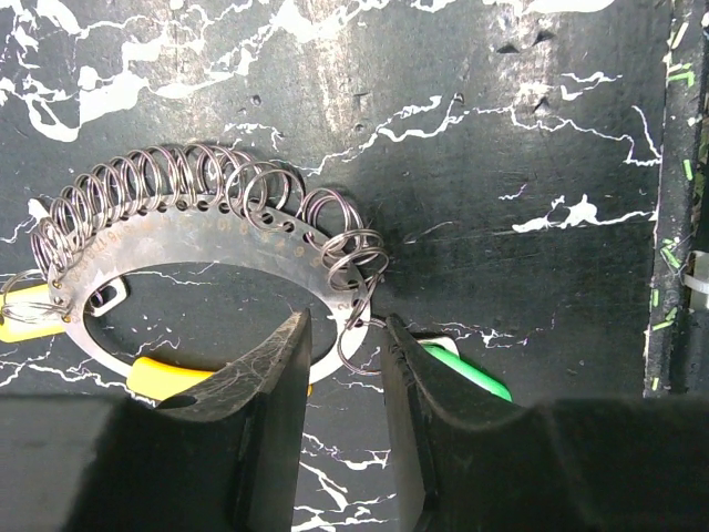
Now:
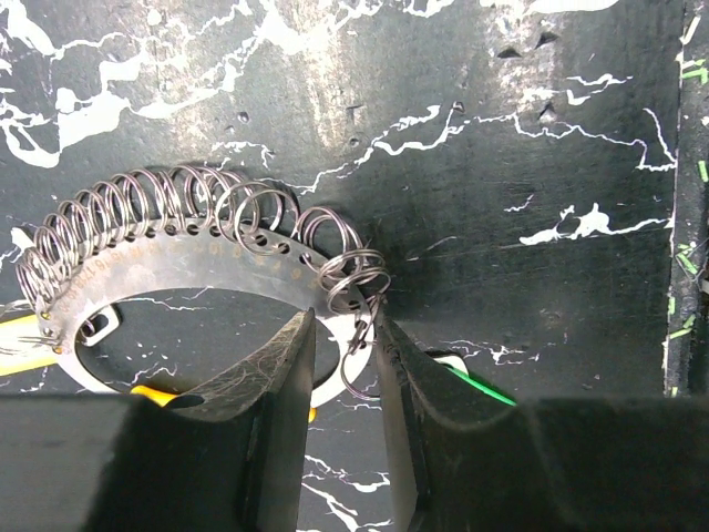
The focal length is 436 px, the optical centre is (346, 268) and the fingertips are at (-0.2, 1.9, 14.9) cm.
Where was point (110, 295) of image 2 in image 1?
[120, 266]
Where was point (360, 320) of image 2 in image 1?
[358, 299]
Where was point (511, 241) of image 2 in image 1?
[504, 227]
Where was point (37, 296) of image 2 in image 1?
[50, 265]
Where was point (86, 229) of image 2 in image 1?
[101, 202]
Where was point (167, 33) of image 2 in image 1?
[188, 18]
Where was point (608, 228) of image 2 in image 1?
[596, 219]
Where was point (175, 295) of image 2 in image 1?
[182, 269]
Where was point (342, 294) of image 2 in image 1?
[342, 273]
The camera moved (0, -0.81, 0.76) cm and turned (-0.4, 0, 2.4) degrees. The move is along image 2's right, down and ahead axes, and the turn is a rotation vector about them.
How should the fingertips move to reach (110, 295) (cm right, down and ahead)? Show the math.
Same point in image 1: (120, 266)
Lens distortion: small
Corrected for the turn = (120, 266) rotated by (0.4, 0, -2.4) degrees = (120, 272)
Parallax in y = 272 - 295 = -23 px
Pixels from centre = 272 - 268 = 4 px
Depth = (focal length · move down - pixels from centre · move ahead) / parallax = (436 · (-0.81) - 4 · 0.76) / (-23) = (-353.16 - 3.04) / (-23) = -356.2 / (-23) = 15.5 cm
Right of the camera = (x - centre x) · depth / focal length = (110 - 346) · 15.5 / 436 = -8.4 cm
Down from the camera = (y - centre y) · depth / focal length = (295 - 268) · 15.5 / 436 = 1.0 cm
Offset = (right, down, depth) - fingertips = (-8.4, 1.0, 15.5) - (-0.2, 1.9, 14.9) = (-8.2, -0.9, 0.6) cm
Between the fingers? no
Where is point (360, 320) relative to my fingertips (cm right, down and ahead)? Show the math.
Same point in image 1: (358, 299)
Lens distortion: small
Corrected for the turn = (358, 299) rotated by (0.4, 0, -2.4) degrees = (359, 295)
Parallax in y = 295 - 320 = -25 px
Pixels from centre = 295 - 268 = 27 px
Depth = (focal length · move down - pixels from centre · move ahead) / parallax = (436 · (-0.81) - 27 · 0.76) / (-25) = (-353.16 - 20.52) / (-25) = -373.68 / (-25) = 14.9 cm
Right of the camera = (x - centre x) · depth / focal length = (360 - 346) · 14.9 / 436 = 0.5 cm
Down from the camera = (y - centre y) · depth / focal length = (320 - 268) · 14.9 / 436 = 1.8 cm
Offset = (right, down, depth) - fingertips = (0.5, 1.8, 14.9) - (-0.2, 1.9, 14.9) = (0.7, -0.1, 0.0) cm
Between the fingers? yes
